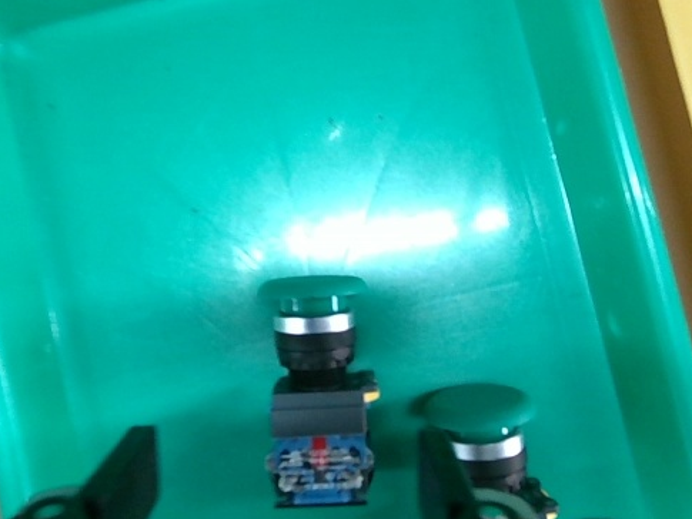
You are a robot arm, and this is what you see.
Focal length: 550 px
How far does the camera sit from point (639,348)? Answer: Approx. 208 mm
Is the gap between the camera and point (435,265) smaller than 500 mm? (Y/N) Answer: Y
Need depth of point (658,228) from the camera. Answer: Approx. 198 mm
